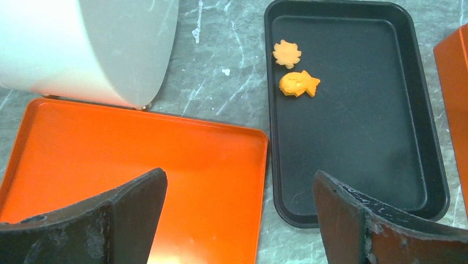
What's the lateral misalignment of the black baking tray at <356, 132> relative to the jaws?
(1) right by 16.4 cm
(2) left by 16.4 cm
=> 1
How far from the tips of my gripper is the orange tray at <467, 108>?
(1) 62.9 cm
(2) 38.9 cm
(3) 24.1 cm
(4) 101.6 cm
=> 2
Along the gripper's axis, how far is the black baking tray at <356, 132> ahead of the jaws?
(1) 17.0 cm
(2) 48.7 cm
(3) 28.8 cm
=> 1
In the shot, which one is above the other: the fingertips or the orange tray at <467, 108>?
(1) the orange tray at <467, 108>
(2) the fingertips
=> 1
